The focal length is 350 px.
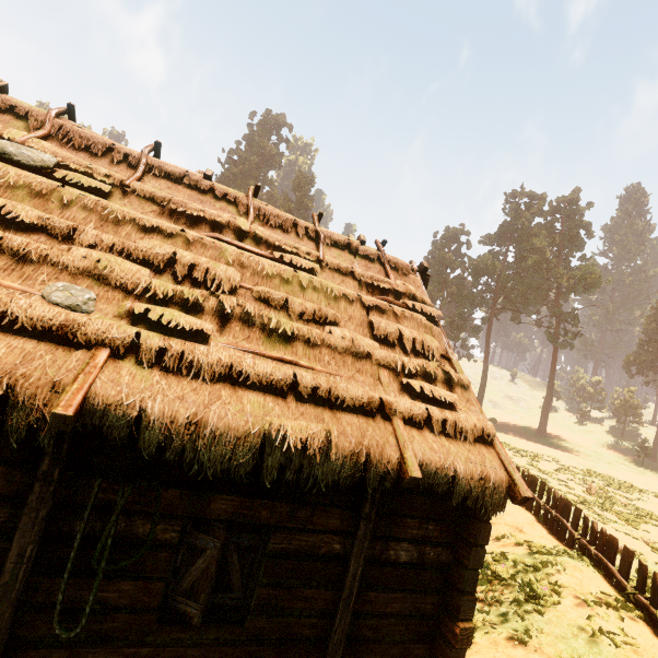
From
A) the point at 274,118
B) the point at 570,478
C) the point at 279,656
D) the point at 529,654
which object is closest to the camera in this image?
the point at 279,656

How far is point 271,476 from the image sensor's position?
425 cm

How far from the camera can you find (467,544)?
18.1ft

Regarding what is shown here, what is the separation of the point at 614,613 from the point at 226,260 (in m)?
9.84

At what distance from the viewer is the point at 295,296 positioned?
21.4 ft

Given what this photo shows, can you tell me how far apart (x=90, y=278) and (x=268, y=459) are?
3.40 metres

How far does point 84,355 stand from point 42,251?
69.5 inches

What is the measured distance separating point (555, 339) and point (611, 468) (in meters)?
18.1

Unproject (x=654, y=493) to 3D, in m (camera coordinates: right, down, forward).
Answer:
(24.00, 12.14, 26.11)

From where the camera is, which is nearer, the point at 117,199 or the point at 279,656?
the point at 279,656

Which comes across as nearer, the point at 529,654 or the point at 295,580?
the point at 295,580

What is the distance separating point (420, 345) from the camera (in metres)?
7.07

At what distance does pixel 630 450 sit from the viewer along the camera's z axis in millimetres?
53672

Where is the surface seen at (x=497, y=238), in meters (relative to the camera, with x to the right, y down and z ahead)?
(25.82, -13.82, 53.91)

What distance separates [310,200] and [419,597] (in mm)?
60996

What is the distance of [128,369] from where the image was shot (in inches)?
158

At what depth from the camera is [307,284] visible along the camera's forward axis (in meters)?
6.84

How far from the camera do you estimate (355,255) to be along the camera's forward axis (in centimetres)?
906

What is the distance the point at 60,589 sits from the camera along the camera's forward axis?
12.1ft

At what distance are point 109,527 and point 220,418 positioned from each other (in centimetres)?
160

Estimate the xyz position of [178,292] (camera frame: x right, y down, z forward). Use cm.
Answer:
(-218, -53, 504)

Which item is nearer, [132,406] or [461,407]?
[132,406]

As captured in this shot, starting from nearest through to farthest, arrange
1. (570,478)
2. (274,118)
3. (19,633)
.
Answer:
(19,633) < (570,478) < (274,118)
